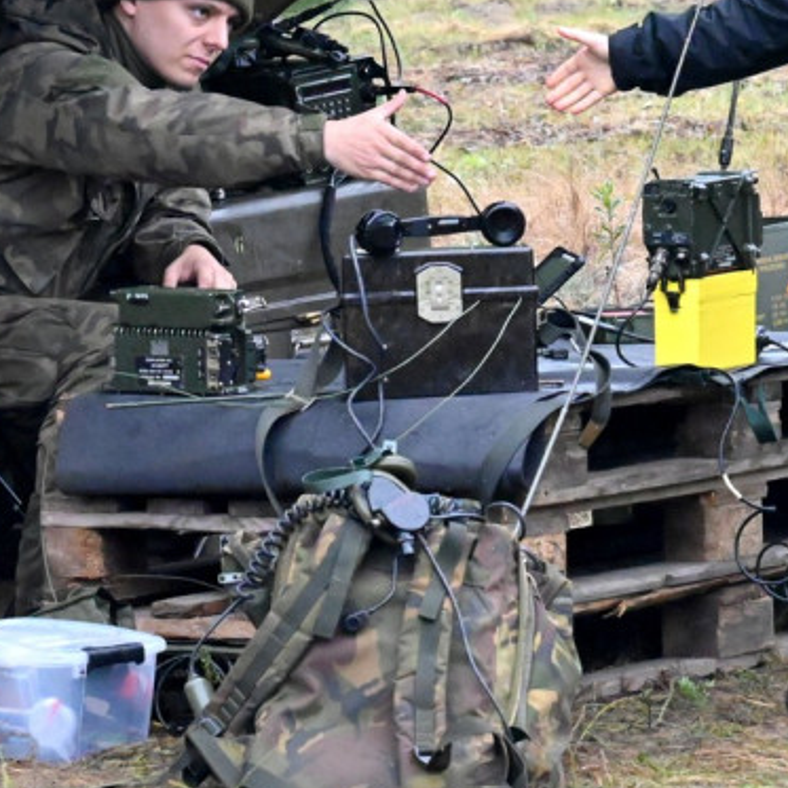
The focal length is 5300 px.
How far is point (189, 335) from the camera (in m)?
9.422
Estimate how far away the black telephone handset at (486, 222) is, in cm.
938.3
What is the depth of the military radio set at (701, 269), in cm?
942.2
